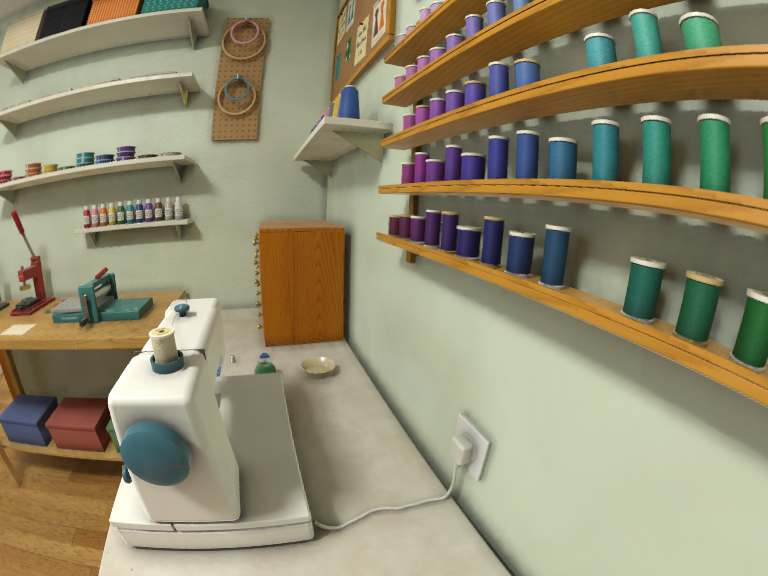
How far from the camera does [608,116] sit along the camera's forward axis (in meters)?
0.230

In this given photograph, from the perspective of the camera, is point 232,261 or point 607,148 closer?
point 607,148

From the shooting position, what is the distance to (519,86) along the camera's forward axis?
0.882ft

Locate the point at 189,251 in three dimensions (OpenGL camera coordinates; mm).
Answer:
(-844, 158, -1274)

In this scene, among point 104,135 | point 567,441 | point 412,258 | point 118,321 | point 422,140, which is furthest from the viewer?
point 104,135

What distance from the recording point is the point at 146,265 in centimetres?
121.2

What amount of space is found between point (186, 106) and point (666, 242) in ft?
5.189

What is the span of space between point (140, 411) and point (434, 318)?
0.469 m

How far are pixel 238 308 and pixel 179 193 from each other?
58.0 centimetres

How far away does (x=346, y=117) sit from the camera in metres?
0.723

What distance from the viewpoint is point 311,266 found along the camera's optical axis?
1.038 m

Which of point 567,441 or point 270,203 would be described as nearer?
point 567,441

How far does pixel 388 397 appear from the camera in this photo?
819 millimetres

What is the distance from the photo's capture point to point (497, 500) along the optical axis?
40.4cm

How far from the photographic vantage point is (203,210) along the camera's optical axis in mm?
1255

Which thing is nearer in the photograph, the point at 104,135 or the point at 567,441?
the point at 567,441

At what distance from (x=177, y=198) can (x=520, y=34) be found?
1.332 m

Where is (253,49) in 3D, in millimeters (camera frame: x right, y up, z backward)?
(-566, 1035, -1114)

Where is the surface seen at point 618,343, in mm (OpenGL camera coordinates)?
(212, -50, -247)

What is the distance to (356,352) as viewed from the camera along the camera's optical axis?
108.5 centimetres

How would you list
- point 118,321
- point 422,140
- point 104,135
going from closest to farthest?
point 422,140 → point 118,321 → point 104,135

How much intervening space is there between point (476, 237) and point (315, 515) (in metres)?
0.487

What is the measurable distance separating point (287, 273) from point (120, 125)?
42.01 inches
